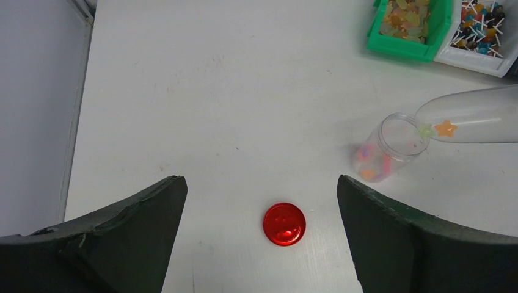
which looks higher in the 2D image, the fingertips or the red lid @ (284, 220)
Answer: The fingertips are higher in the 2D image.
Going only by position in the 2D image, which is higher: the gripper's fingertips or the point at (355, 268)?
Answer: In the 2D image, the gripper's fingertips appear higher than the point at (355, 268).
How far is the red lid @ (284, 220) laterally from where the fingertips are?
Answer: Measured left/right from the fingertips, the red lid @ (284, 220) sits 3.5 centimetres right.
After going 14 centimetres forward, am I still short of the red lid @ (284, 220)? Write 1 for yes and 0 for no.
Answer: 0
